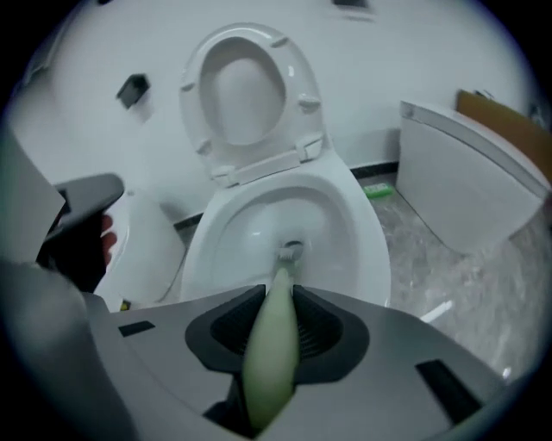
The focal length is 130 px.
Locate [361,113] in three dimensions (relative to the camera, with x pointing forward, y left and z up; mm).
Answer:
(504, -446, 584)

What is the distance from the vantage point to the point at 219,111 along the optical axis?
28.0cm

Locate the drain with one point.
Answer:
(292, 250)

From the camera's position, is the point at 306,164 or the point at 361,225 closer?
the point at 361,225

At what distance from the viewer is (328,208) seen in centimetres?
30.8

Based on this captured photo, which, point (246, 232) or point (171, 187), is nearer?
point (246, 232)

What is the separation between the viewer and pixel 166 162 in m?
0.66

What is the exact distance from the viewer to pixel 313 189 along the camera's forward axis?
294mm

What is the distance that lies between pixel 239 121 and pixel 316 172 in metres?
0.26

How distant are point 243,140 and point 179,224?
115.6cm

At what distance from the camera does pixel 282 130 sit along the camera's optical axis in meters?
0.27

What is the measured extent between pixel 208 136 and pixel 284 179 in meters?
0.23

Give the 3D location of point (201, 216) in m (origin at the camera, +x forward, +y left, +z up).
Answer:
(1.017, 0.663, 0.044)

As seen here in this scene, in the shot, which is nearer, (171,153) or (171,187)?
(171,153)

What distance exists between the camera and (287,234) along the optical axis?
42.9 cm

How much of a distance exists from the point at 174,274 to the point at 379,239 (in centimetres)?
113.5

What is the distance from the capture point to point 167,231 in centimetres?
73.6

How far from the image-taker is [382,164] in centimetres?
71.2
